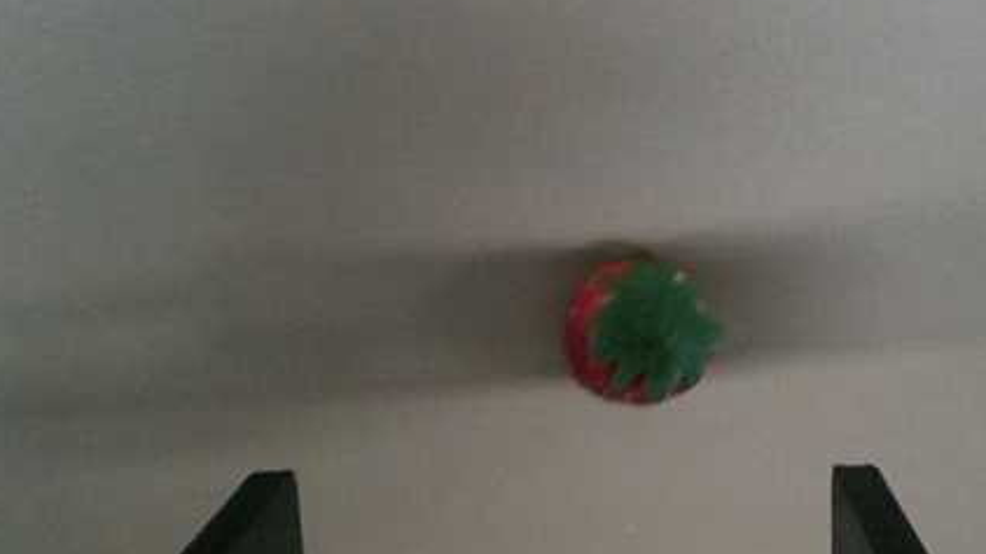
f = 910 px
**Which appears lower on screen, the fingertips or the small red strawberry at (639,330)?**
the fingertips

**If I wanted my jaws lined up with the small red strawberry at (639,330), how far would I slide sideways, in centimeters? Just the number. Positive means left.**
-1.3

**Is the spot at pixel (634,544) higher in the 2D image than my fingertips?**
no

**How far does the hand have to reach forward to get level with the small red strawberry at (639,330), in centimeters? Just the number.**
2.5

